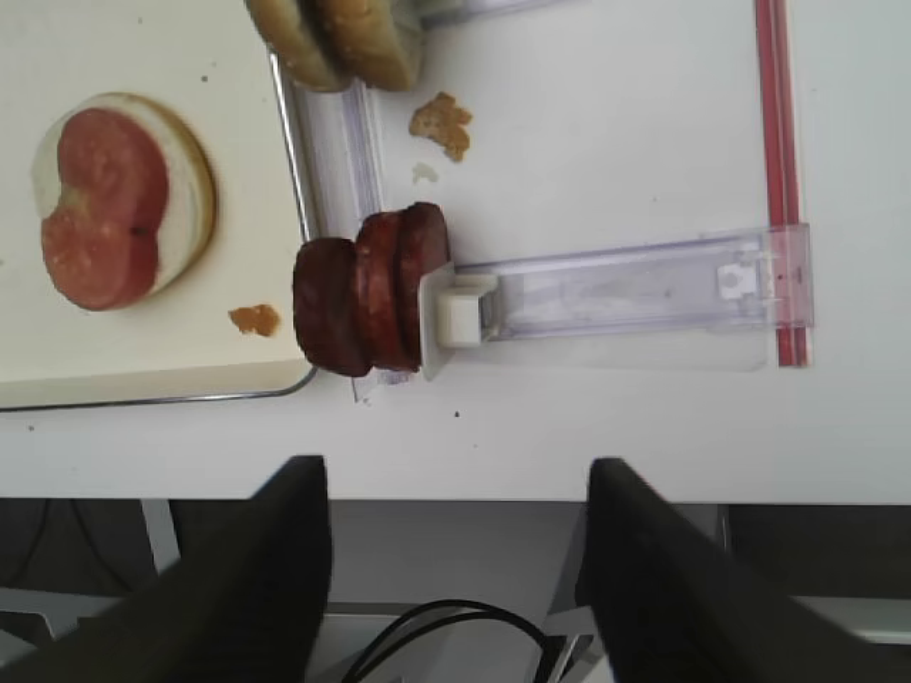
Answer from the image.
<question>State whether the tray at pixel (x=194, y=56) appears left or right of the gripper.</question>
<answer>It's left for the tray at pixel (x=194, y=56).</answer>
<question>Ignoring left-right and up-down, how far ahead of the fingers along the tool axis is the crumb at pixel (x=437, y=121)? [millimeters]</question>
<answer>Roughly 197 millimeters ahead of the tips.</answer>
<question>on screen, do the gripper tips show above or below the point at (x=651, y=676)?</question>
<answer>In the picture, the gripper tips are above the point at (x=651, y=676).</answer>
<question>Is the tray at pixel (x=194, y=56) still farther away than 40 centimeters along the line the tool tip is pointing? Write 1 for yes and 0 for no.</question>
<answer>0</answer>
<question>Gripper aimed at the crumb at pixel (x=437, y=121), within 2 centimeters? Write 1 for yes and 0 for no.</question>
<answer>0</answer>
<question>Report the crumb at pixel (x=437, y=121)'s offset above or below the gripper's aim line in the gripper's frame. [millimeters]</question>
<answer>The gripper should go 45 millimeters up.</answer>
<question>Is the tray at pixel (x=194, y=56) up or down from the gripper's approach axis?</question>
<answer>The gripper should go up.</answer>
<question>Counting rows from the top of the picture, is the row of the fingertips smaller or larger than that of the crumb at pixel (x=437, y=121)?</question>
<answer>The row number is larger for the fingertips.</answer>
